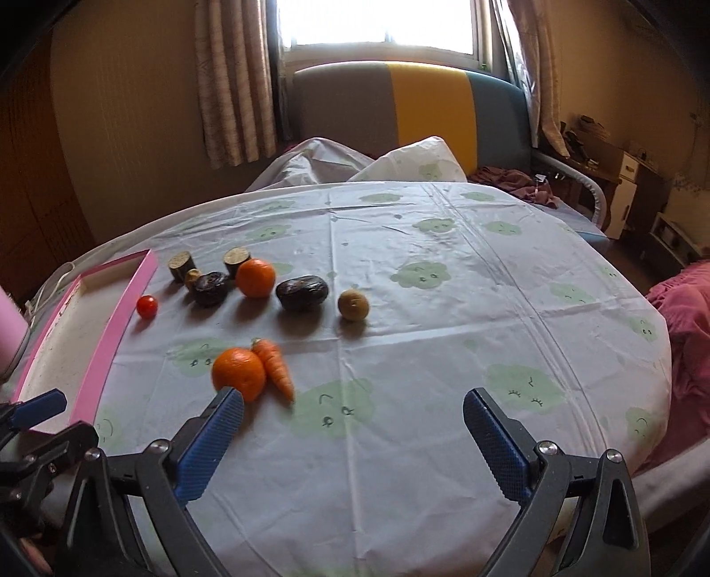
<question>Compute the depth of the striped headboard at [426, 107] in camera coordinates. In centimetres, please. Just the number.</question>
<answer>86.1</answer>
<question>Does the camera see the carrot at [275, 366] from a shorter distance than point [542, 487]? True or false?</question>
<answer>false</answer>
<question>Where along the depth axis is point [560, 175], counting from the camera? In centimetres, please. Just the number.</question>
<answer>99.0</answer>
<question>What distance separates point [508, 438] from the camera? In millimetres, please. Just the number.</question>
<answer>72</answer>
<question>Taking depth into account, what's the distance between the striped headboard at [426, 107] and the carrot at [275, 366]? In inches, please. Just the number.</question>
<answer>45.6</answer>
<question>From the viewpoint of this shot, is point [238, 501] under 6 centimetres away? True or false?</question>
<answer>false</answer>
